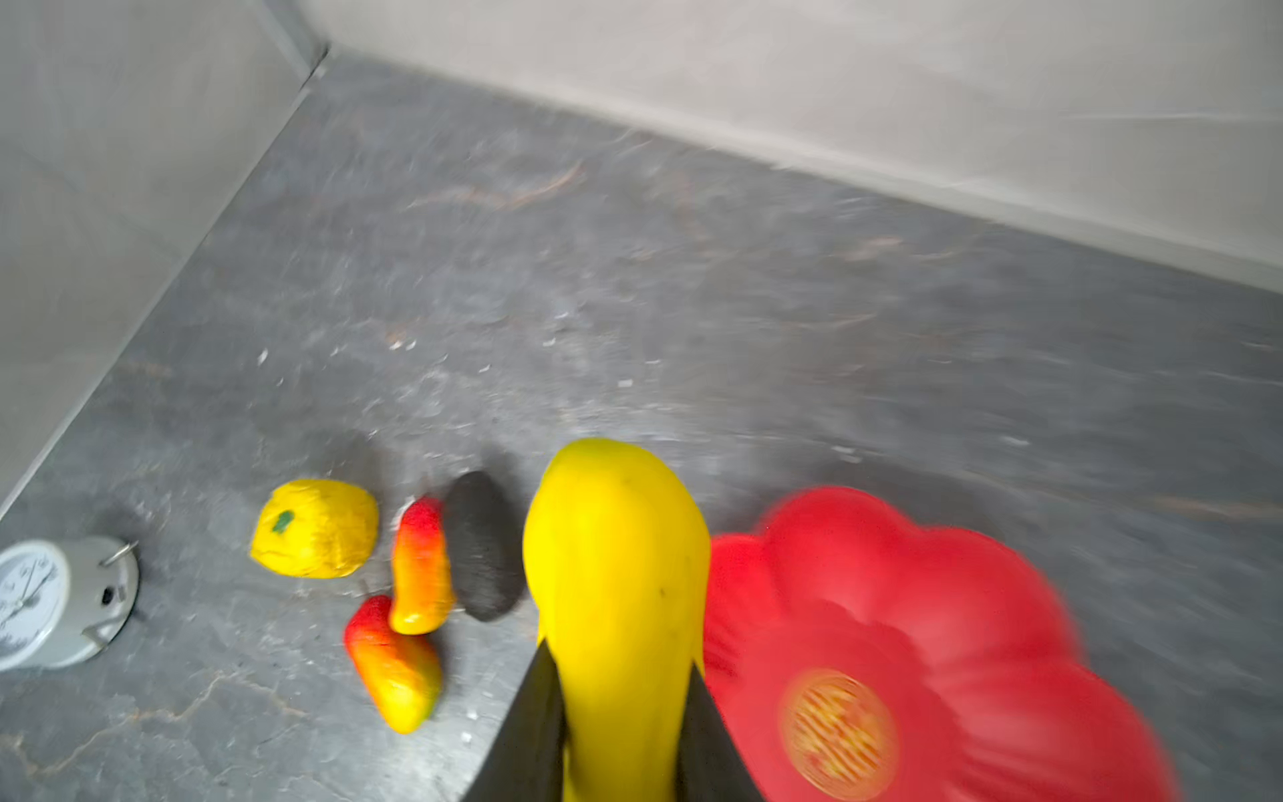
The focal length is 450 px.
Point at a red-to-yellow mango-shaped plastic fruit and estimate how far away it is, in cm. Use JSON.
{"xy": [398, 666], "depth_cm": 28.7}
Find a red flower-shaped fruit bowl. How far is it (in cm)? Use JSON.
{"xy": [902, 680], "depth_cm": 27.1}
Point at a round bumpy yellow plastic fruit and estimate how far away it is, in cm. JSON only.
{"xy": [318, 522], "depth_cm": 29.1}
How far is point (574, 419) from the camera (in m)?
0.35
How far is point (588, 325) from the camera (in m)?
0.37
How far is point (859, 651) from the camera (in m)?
0.28
